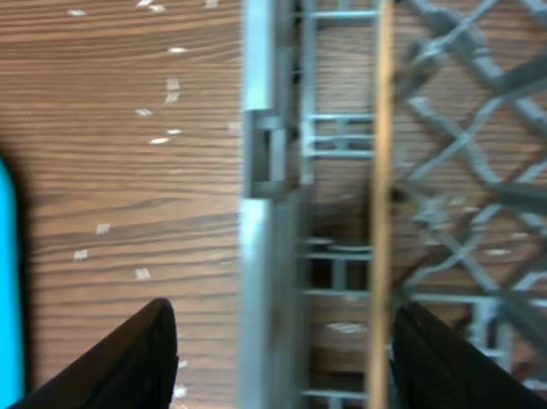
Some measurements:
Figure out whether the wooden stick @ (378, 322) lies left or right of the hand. That's right.
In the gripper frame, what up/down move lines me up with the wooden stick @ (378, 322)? It's 0.08 meters down.
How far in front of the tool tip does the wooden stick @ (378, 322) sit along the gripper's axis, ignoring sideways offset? 0.09 meters more.
